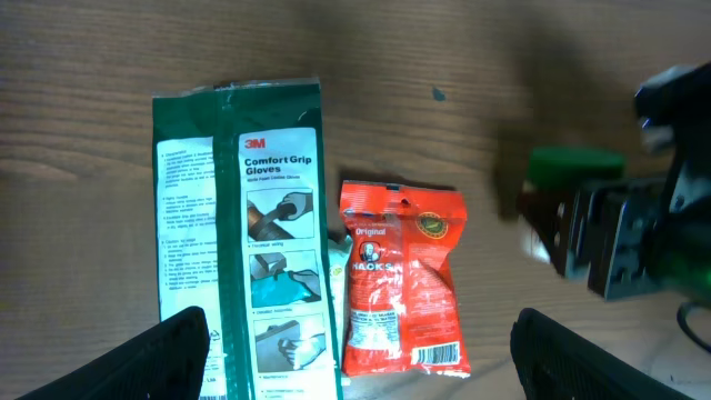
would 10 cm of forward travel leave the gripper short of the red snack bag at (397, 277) yes
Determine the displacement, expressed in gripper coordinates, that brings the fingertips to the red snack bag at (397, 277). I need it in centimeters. 3.2 cm to the right, 11.2 cm down and 16.4 cm forward
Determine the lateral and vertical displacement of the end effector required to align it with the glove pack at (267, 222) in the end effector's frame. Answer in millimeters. 68 mm to the left and 61 mm down
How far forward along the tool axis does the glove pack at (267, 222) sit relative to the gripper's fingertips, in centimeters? 16.4 cm
